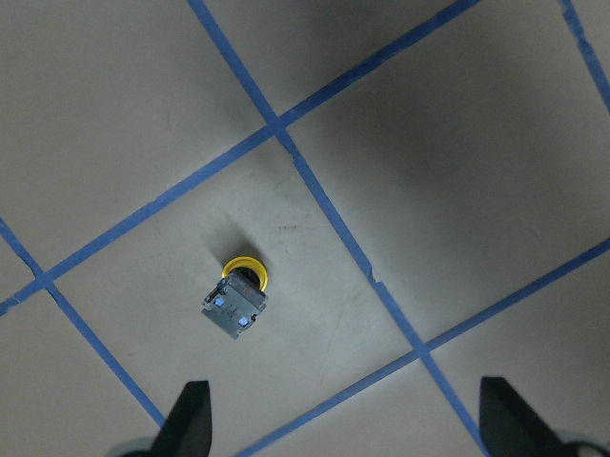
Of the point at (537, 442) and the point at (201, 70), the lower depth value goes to the point at (537, 442).
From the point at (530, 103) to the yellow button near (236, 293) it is 271 mm.
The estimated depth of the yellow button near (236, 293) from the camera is 303 mm.
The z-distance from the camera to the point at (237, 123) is 347 mm.
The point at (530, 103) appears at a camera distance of 349 mm.
